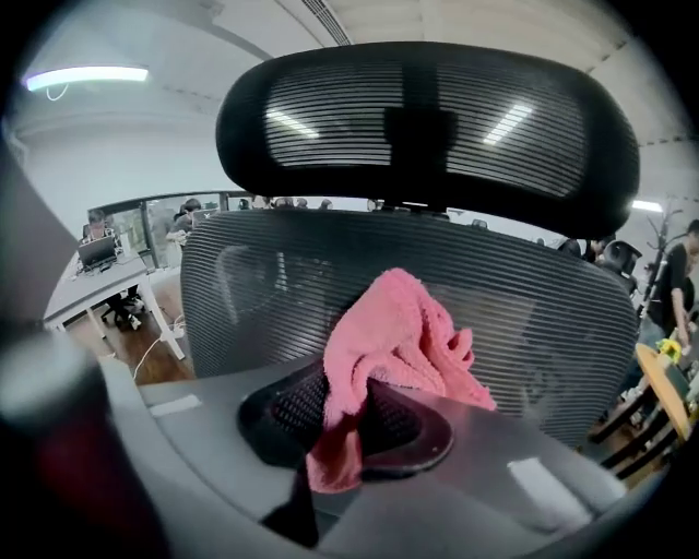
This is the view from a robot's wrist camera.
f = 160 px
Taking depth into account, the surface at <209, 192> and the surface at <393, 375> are 3856 mm apart.
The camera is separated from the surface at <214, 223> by 146 mm.
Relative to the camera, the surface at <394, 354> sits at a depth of 84 mm.
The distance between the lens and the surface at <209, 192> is 2333 mm.
